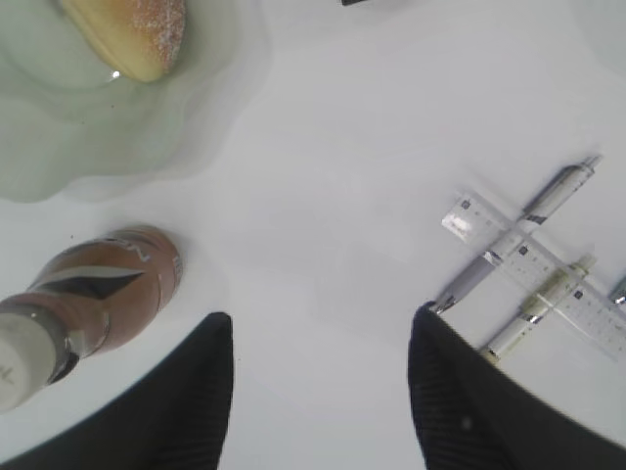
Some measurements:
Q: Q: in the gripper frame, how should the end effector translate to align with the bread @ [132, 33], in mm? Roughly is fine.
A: Adjust 94 millimeters to the left and 72 millimeters up.
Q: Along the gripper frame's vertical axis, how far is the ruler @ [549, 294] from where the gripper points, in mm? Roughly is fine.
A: In the gripper's own frame, the vertical correction needed to align with the ruler @ [549, 294] is 91 millimeters down.
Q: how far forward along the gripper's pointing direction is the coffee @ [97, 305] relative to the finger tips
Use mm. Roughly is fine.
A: Looks like 81 millimeters.
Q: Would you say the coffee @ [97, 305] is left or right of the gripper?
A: Left, that's it.
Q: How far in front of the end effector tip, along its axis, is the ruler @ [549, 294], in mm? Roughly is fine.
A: Looks like 186 millimeters.
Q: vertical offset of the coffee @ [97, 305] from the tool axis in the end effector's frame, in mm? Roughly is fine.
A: The up/down move of the end effector in its own frame that lines it up with the coffee @ [97, 305] is 37 millimeters down.
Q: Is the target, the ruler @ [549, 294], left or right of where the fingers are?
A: Confirmed: right.
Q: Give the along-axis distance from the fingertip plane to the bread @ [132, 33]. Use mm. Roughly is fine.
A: Close to 157 millimeters.
